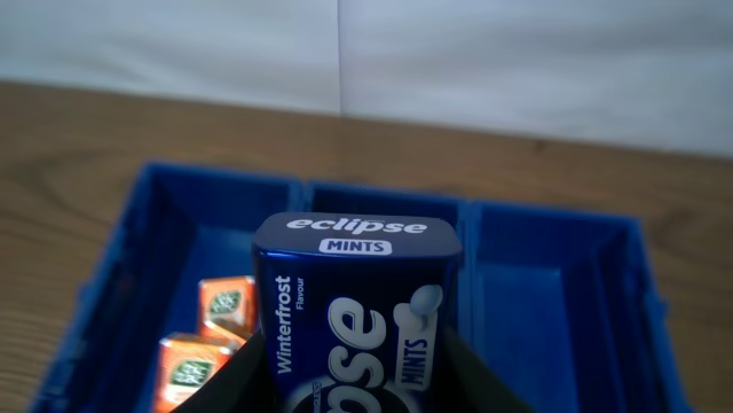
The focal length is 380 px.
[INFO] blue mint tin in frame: Y
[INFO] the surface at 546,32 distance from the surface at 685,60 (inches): 4.0
